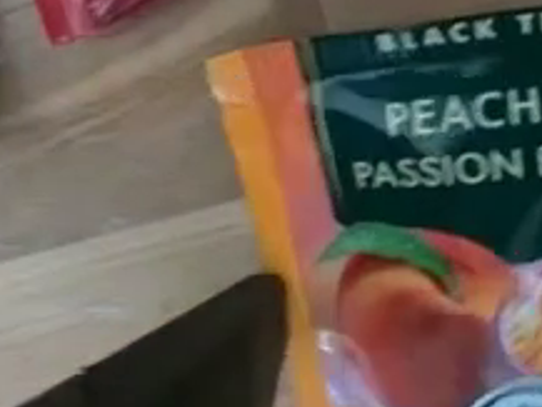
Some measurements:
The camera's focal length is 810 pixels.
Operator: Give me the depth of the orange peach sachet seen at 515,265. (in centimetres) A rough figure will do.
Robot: About 9 centimetres.
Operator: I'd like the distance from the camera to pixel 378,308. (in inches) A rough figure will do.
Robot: Pixel 378,308 sits about 4 inches away.
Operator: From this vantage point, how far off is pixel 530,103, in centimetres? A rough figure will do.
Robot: Somewhere near 8 centimetres.
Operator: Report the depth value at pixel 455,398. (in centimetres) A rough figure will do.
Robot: I'd say 10 centimetres.
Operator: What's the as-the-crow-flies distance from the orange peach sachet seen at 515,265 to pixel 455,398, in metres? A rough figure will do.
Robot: Around 0.02 metres.
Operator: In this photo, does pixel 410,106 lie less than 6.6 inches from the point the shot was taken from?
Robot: Yes.
